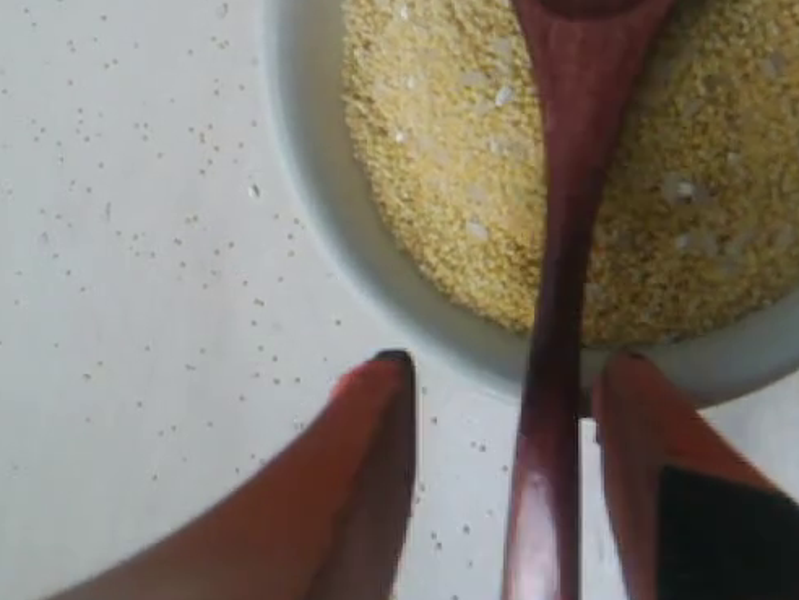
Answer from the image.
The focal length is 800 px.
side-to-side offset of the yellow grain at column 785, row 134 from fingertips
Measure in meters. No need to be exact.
Right by 0.04m.
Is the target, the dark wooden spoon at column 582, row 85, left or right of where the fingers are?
Right.
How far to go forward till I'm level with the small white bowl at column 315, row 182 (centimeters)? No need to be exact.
~5cm.
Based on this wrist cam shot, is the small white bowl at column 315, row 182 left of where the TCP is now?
Yes.
